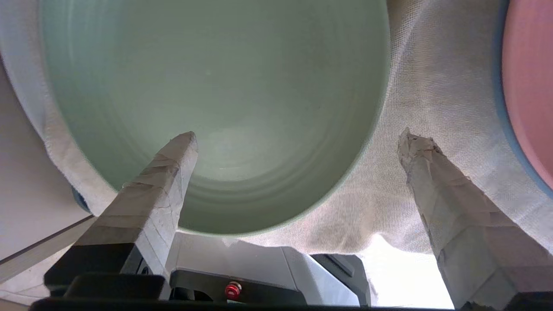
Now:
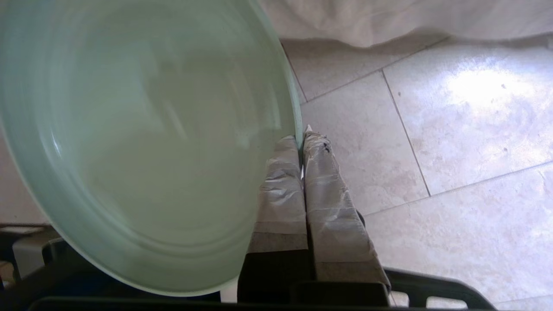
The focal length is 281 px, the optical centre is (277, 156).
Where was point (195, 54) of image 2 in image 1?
out of view
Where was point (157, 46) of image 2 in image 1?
out of view
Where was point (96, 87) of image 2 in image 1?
out of view
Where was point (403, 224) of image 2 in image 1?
out of view
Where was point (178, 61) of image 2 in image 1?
out of view
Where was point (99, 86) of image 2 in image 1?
out of view
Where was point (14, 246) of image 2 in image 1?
out of view
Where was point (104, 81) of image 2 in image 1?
out of view
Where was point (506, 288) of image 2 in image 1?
out of view
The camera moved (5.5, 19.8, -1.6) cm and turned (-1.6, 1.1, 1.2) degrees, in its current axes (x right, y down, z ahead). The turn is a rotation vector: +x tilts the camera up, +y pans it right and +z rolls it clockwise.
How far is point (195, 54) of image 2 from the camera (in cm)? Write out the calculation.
Same point in image 1: out of view, so can't triangulate
Estimated depth ≈ 15.8 cm
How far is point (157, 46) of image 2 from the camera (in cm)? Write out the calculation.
Same point in image 1: out of view, so can't triangulate
Estimated depth ≈ 16.2 cm
